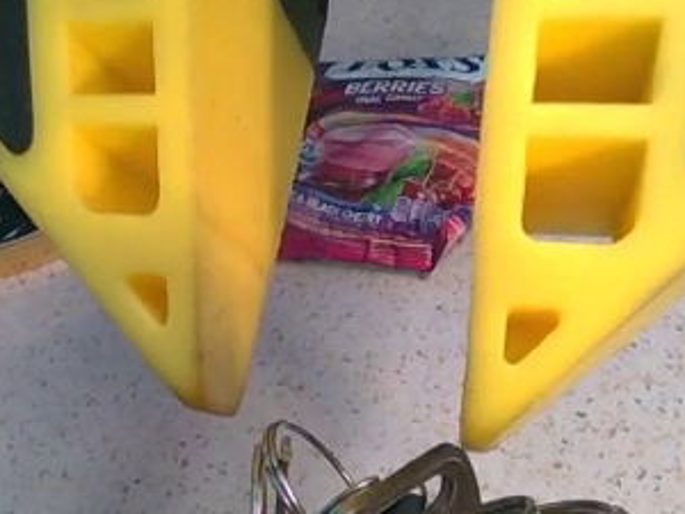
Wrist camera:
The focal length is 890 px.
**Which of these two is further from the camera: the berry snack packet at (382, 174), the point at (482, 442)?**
berry snack packet at (382, 174)

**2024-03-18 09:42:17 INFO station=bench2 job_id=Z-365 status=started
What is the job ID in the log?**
The job ID is Z-365.

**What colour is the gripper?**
Bright yellow

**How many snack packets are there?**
There is one snack packet.

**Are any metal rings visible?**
Yes, there are metal rings at the bottom of the photo.

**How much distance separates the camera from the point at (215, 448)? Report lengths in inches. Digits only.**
14.2

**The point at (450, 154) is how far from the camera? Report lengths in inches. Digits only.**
16.6

